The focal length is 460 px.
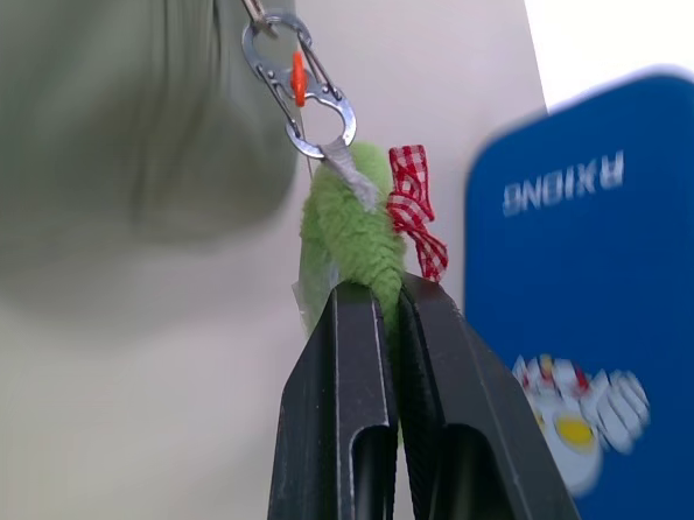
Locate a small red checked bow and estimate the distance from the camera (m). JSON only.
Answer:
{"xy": [413, 206], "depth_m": 0.094}

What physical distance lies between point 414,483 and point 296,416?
0.92 inches

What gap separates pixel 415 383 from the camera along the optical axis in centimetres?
6.8

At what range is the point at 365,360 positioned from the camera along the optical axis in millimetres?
66

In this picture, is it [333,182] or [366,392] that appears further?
[333,182]

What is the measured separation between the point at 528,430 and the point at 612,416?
273mm

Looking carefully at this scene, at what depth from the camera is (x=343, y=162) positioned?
0.099 metres

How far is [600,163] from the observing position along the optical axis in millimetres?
332

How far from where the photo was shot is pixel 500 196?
0.391 m

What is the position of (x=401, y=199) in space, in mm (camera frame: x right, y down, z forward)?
(11, -12, 95)

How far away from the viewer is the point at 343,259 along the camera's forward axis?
0.294 ft

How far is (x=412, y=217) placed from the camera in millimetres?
93

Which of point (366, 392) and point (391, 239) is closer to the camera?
point (366, 392)

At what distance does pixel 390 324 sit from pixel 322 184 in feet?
0.122

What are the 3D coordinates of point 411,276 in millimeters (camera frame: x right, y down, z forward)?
(12, 3, 87)

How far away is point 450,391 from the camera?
0.203 ft
